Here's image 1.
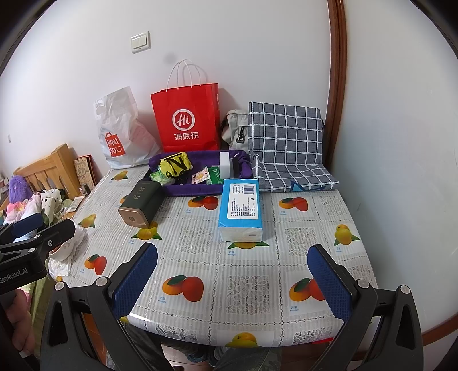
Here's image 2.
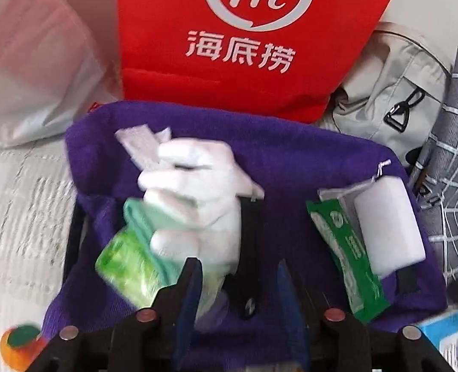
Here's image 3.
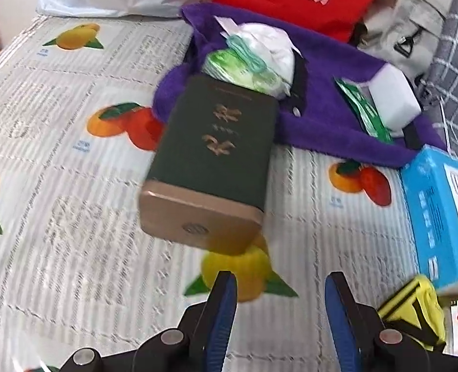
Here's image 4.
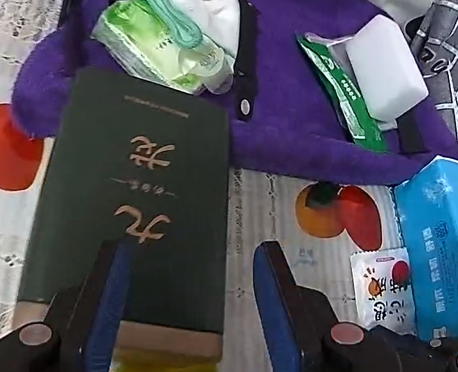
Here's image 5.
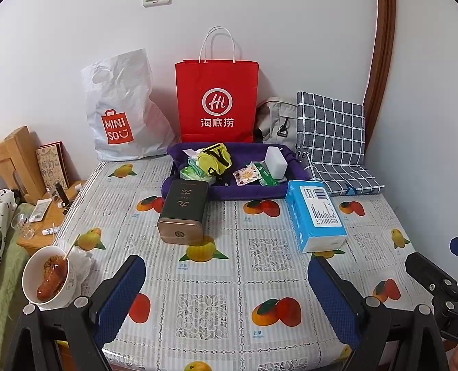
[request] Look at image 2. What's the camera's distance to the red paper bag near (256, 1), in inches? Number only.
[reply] 7
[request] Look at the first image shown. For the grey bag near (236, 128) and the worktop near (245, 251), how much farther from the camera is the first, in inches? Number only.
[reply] 10
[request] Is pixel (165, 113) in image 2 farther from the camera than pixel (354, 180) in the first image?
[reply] nope
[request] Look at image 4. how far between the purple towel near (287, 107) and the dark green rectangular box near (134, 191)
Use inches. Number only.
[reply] 7
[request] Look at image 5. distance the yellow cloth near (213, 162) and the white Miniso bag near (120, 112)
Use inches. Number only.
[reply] 11
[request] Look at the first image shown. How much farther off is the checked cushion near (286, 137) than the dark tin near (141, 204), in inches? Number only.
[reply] 7
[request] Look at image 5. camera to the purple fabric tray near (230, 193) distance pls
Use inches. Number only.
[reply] 19
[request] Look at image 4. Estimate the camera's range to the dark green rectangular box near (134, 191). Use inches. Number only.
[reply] 7
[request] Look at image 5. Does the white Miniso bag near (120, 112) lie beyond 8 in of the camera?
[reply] yep
